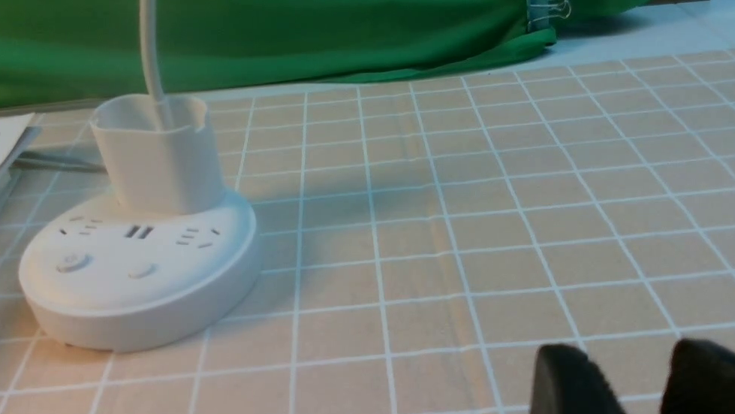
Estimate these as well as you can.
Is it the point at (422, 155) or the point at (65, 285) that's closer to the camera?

The point at (65, 285).

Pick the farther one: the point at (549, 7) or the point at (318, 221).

The point at (549, 7).

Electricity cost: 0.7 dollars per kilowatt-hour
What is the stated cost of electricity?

The stated cost of electricity is 0.7 dollars per kilowatt-hour.

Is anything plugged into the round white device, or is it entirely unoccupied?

Something is plugged in.

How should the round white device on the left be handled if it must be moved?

It should be held by its base and moved gently, without pulling on the attached cord.

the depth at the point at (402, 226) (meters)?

About 0.422 m.

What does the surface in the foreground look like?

It is a beige surface marked with a grid of pale lines.

